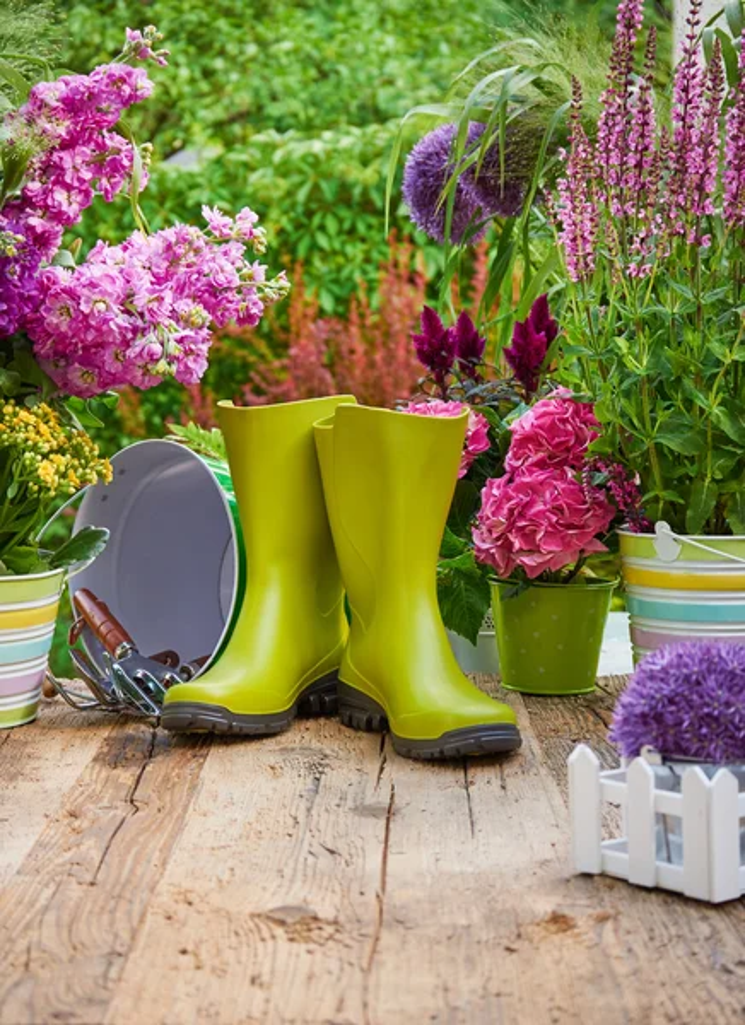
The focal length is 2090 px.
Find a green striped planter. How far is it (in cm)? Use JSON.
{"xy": [166, 550], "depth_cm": 207.3}
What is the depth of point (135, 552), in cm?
205.9
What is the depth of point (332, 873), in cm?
146.9
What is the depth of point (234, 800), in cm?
162.4
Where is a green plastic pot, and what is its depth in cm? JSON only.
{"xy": [551, 634], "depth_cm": 192.3}
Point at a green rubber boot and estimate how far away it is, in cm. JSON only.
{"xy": [402, 585], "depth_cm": 176.9}
